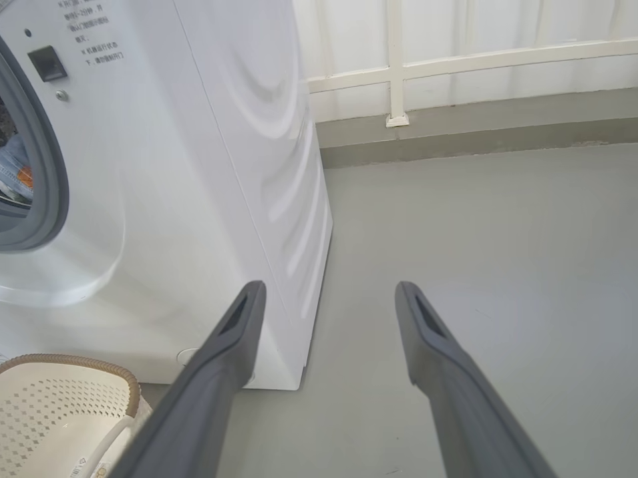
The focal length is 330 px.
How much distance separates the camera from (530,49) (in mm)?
828

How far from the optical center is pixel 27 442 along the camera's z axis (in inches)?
18.04

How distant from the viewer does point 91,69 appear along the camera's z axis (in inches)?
8.02

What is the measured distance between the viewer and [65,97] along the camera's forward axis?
0.237 metres

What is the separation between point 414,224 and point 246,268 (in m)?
0.490

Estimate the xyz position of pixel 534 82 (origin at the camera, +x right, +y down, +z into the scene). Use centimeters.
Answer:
(63.6, -46.4, 94.7)

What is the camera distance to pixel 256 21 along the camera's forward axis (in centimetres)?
34.0

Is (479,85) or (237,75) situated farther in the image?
(479,85)

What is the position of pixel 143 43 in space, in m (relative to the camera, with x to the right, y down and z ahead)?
(-0.106, -0.118, 0.194)

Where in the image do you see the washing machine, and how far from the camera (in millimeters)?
(213, 165), 260 millimeters

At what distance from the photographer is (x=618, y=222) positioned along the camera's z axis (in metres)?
0.598

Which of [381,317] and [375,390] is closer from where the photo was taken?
[375,390]

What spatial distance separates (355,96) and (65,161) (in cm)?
87.8

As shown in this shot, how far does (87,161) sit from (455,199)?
69.7 cm

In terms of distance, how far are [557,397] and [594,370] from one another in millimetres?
68

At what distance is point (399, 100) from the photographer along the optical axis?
3.059 ft

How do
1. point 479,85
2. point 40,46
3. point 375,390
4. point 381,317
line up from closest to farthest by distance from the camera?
1. point 40,46
2. point 375,390
3. point 381,317
4. point 479,85

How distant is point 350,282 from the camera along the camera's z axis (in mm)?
618
